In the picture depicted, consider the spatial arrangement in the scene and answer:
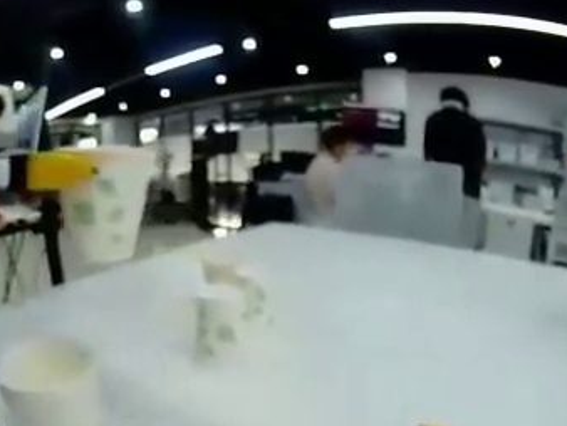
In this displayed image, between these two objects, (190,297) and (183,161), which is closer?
(190,297)

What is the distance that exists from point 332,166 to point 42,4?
2041mm

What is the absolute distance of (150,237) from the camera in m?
4.613

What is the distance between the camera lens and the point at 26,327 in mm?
398

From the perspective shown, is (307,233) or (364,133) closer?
(307,233)

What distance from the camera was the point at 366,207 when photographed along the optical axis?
3.950ft

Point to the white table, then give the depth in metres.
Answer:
[317, 420], 0.276 metres

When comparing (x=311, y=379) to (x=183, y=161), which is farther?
(x=183, y=161)

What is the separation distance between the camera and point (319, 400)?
0.306m

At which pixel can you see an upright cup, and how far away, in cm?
[52, 400], 15.1 cm

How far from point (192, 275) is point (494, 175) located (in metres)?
4.241

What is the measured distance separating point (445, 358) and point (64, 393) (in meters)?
0.411

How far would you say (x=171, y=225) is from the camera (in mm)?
5125

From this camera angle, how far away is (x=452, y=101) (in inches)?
93.15

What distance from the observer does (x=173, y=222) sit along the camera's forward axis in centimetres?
513.5

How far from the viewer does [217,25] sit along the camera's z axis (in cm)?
394.2

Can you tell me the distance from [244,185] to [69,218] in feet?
16.031

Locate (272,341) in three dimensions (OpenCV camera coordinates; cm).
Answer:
(-1.0, 15.9, 42.6)

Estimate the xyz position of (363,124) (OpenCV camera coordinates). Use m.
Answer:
(0.727, -0.786, 3.058)
